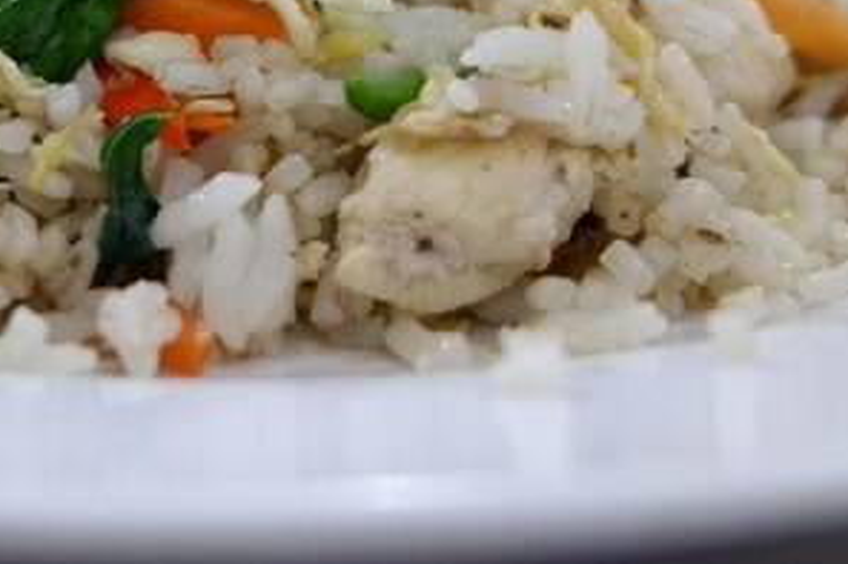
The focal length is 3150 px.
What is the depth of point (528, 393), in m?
0.323
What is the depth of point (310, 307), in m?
0.364
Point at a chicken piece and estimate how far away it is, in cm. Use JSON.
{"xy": [459, 216], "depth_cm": 35.4}
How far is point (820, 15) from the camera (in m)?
0.410
